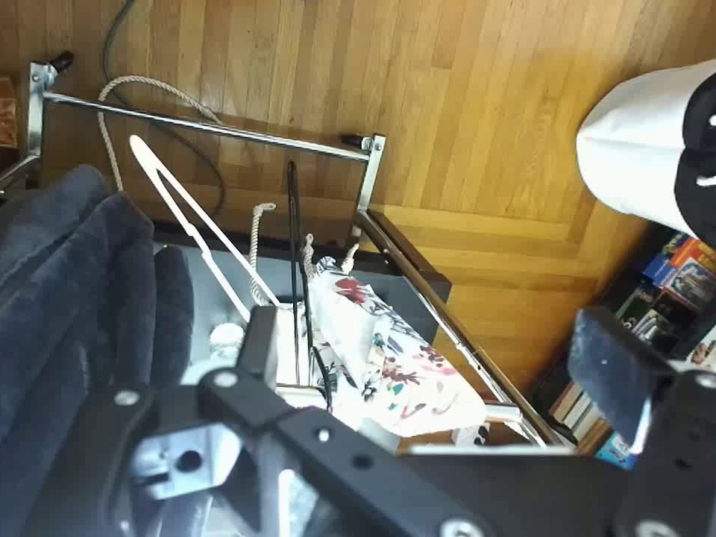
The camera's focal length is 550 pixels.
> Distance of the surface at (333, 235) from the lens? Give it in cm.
That's 130.6 centimetres.
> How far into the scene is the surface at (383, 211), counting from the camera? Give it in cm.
Around 132.9 centimetres.
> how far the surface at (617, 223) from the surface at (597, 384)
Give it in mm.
roughly 1549 millimetres
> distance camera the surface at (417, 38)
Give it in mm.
About 1182 millimetres from the camera.
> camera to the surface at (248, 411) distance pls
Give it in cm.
It's 10.3 centimetres away.
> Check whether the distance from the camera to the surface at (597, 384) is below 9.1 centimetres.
No
